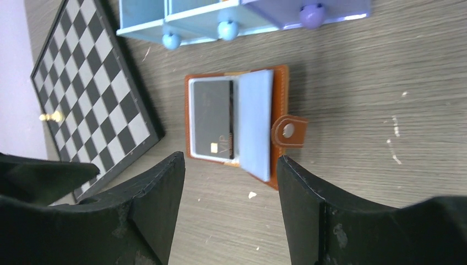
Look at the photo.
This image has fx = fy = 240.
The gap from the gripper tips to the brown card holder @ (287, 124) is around 44 mm.
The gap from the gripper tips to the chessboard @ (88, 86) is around 354 mm.
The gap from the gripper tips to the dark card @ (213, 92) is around 130 mm.
